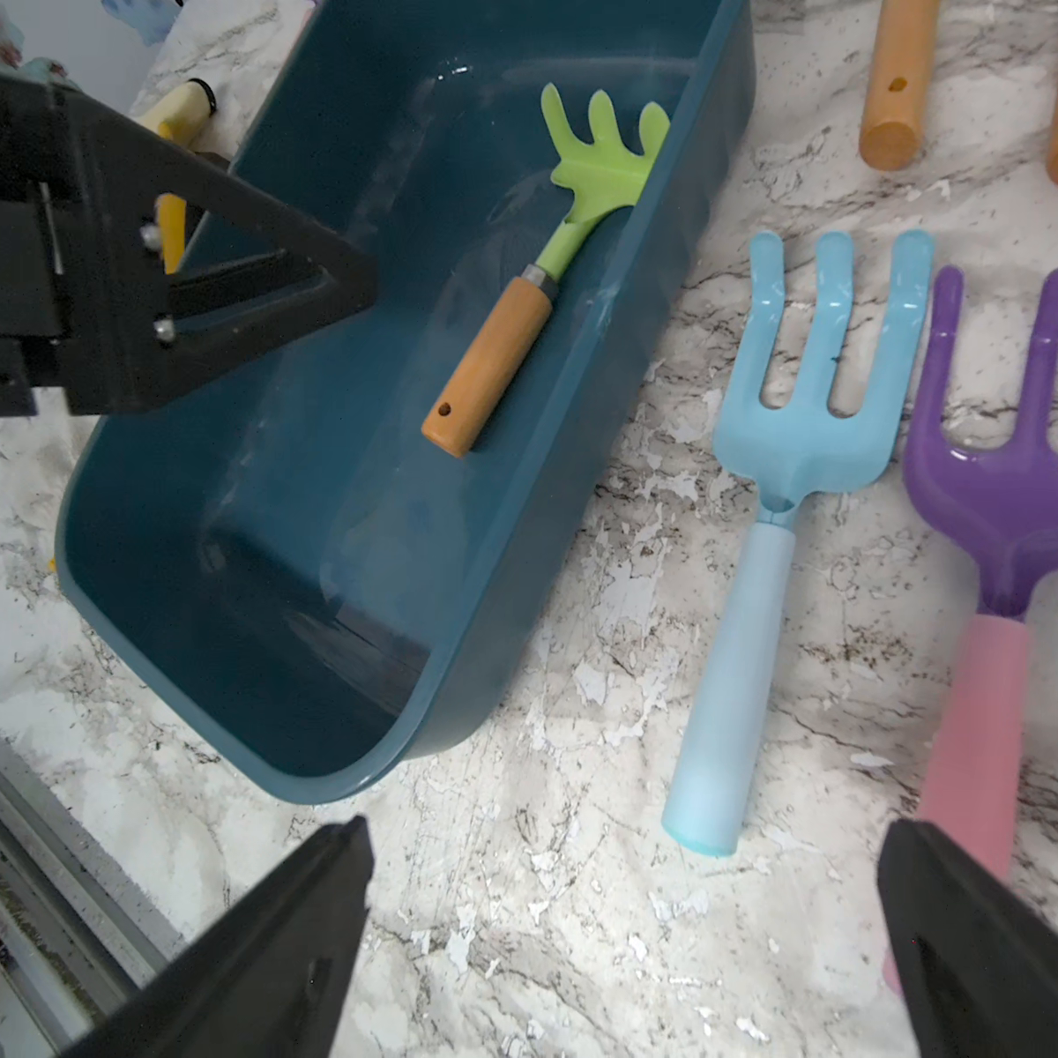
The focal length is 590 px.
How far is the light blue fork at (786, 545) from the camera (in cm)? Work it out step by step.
Physical span ≈ 19.9 cm
Edge pixels: (728, 854), (846, 234)
Span in pixels = √((846 − 728)² + (854 − 234)²) = 631 px
Distance from the camera = focal length × physical span / span in pixels = 590 × 19.9 / 631 = 18.6 cm
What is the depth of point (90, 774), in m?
0.335
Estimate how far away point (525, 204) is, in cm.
30.9
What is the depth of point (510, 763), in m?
0.240
